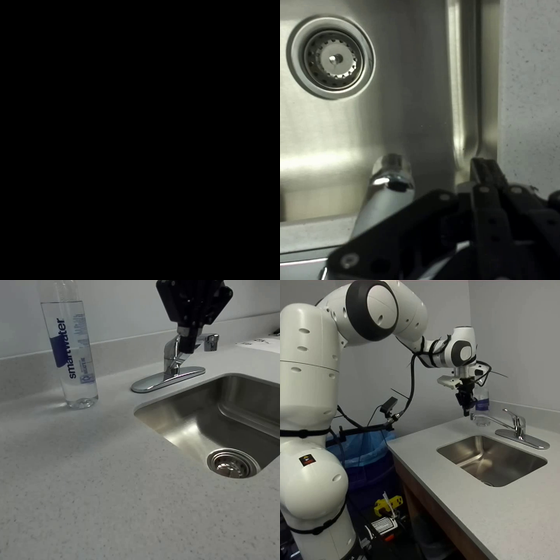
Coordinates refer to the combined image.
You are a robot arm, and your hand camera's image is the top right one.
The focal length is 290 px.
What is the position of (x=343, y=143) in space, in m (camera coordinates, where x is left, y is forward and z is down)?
(0.122, 0.459, 0.005)

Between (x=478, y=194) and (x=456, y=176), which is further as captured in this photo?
(x=456, y=176)

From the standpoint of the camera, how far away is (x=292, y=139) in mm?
448

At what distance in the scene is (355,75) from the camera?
1.421ft

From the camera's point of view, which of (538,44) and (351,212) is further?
(351,212)

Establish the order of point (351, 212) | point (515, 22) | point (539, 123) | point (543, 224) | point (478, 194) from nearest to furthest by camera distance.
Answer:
point (543, 224) < point (478, 194) < point (515, 22) < point (539, 123) < point (351, 212)

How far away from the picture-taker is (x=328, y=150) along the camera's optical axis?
460 mm

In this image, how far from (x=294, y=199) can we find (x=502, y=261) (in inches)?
16.88

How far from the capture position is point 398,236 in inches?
3.80

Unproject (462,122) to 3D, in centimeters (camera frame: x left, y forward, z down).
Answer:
(-6.5, 43.7, -2.7)

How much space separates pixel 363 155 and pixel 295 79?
0.491ft

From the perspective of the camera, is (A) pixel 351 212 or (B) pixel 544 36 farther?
(A) pixel 351 212

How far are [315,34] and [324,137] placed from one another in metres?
0.15

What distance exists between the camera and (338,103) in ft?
1.44

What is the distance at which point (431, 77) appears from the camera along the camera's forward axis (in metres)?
0.43

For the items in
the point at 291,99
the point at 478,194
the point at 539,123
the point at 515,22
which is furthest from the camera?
the point at 291,99

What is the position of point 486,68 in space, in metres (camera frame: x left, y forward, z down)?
(-0.087, 0.371, -0.094)

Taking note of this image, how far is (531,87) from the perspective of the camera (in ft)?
0.97

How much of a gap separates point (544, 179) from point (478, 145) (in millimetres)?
116

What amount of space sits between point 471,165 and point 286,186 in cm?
38.1

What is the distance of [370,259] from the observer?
88 millimetres

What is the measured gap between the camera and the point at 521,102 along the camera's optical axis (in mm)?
301

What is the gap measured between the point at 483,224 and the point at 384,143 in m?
0.38
